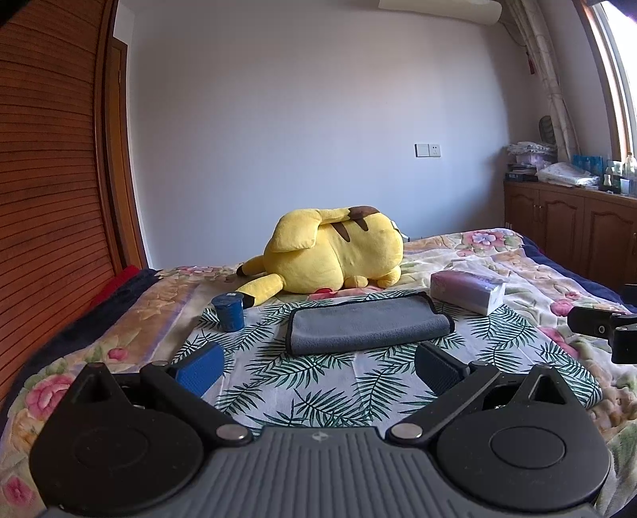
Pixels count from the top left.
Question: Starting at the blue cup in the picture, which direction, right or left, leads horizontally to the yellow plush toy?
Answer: right

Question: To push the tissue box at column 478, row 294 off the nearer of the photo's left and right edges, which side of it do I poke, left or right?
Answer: left

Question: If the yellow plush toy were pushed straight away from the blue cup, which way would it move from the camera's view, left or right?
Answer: right

